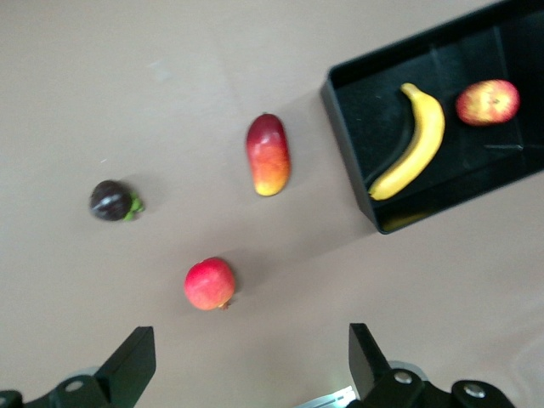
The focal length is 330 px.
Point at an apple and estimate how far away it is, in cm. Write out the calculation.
Pixel: (490, 102)
Opposite edges: (484, 81), (491, 124)
Apparent span = √((491 - 484)² + (124 - 81)²) = 44 px
Actual span ≈ 6.4 cm
Distance from the camera = focal length · actual span / apparent span = 330 · 6.4 / 44 = 48.0 cm
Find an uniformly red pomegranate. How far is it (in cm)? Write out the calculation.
Pixel: (208, 286)
Opposite edges: (184, 283), (235, 283)
Apparent span = 235 - 184 = 51 px
Actual span ≈ 7.7 cm
Distance from the camera = focal length · actual span / apparent span = 330 · 7.7 / 51 = 49.8 cm
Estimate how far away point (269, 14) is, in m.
0.492
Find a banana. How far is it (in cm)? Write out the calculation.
Pixel: (426, 142)
Opposite edges: (396, 193), (427, 95)
Apparent span = √((427 - 396)² + (193 - 95)²) = 103 px
Actual span ≈ 15.4 cm
Distance from the camera = focal length · actual span / apparent span = 330 · 15.4 / 103 = 49.3 cm
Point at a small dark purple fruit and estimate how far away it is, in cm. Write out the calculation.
Pixel: (114, 203)
Opposite edges: (117, 182), (117, 219)
Apparent span = 219 - 182 = 37 px
Actual span ≈ 5.6 cm
Distance from the camera = focal length · actual span / apparent span = 330 · 5.6 / 37 = 49.9 cm
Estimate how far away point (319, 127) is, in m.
0.532
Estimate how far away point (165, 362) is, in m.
0.588
